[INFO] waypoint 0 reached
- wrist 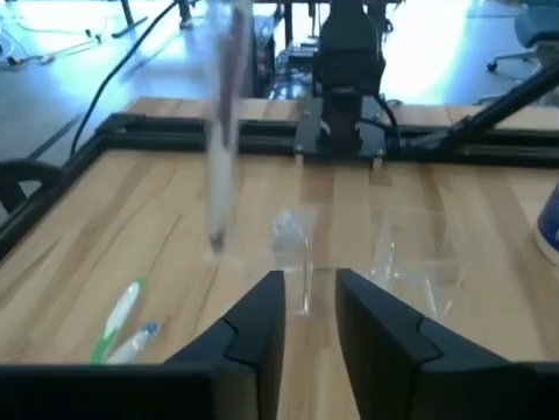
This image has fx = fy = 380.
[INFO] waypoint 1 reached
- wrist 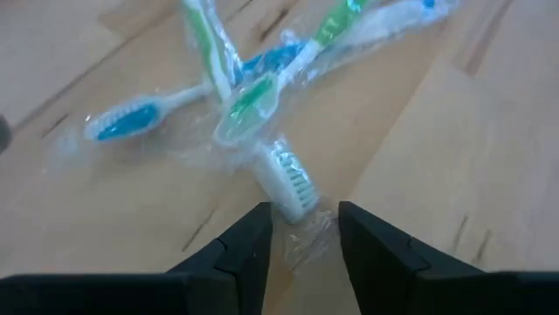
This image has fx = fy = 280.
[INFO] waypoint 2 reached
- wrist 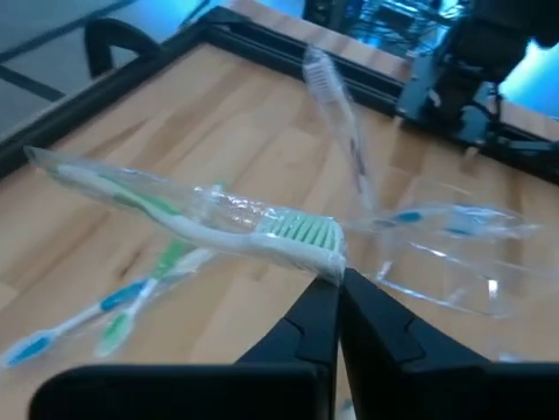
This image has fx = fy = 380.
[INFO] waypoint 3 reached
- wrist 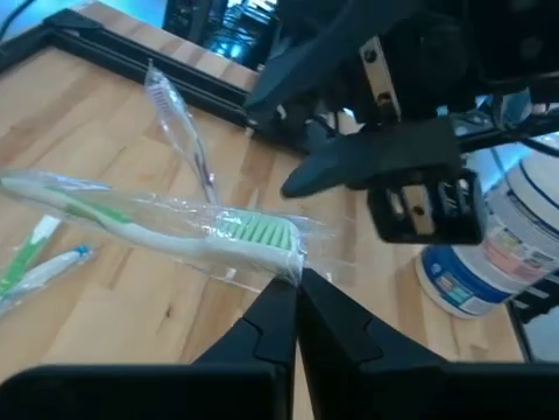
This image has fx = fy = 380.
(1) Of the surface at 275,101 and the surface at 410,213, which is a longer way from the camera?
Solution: The surface at 410,213
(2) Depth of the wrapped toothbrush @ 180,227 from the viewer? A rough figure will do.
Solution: 115mm
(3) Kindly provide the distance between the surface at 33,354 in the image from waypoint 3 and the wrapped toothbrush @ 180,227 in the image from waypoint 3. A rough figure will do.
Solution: 238mm
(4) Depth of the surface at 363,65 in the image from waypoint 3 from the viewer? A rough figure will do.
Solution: 173mm
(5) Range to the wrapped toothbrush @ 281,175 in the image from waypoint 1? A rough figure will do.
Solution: 107mm
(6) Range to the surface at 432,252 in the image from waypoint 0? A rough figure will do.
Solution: 395mm
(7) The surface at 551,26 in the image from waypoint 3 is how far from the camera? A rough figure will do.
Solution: 147mm
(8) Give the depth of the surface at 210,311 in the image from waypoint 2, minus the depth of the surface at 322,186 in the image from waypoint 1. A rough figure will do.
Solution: 185mm
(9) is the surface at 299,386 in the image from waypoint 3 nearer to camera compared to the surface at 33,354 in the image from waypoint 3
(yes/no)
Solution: No
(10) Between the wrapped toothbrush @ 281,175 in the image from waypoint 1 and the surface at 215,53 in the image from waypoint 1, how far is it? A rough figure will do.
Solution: 64mm
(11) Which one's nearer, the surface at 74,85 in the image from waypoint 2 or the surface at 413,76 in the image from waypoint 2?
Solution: The surface at 413,76 in the image from waypoint 2
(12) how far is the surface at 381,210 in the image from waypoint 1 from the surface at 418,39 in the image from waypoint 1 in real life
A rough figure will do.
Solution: 97mm
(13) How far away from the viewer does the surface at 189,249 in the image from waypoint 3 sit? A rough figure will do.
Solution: 108mm
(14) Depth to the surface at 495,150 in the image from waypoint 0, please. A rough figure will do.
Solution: 506mm
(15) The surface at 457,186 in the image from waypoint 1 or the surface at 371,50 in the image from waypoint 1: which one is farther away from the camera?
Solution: The surface at 371,50 in the image from waypoint 1
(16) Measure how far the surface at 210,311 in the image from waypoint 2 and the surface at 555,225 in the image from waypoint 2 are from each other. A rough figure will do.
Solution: 411mm
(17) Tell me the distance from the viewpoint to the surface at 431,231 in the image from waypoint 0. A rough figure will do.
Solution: 418mm
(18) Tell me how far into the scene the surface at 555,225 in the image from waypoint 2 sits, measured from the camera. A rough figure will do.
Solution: 430mm
